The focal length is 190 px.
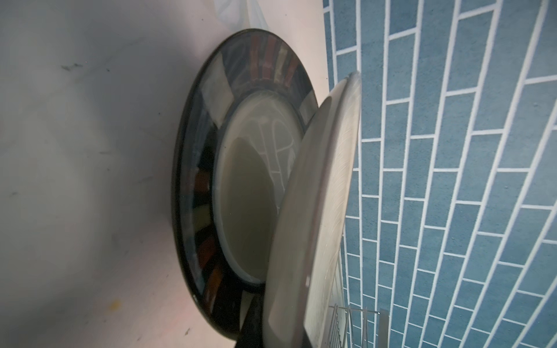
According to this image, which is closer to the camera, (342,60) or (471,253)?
(342,60)

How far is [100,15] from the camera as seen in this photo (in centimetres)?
7.8

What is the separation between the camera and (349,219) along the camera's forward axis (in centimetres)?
50.2

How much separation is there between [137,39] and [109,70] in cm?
2.0

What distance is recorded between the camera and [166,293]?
0.353ft

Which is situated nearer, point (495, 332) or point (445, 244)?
point (445, 244)

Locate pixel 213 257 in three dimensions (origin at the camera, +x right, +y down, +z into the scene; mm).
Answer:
(-33, 36, 112)

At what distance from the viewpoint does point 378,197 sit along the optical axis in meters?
0.439

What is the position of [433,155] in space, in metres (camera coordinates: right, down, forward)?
(0.295, -0.058, 0.353)

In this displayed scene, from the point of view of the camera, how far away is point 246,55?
119 mm

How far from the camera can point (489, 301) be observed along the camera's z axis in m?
0.429

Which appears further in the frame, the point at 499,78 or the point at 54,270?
the point at 499,78

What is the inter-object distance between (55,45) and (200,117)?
51 mm

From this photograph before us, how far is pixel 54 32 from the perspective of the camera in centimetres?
6.9

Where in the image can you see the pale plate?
(316, 211)

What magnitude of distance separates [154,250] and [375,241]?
52.0 centimetres

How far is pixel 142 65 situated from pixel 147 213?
0.066 m

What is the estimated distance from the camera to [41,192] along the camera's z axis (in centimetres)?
6.8
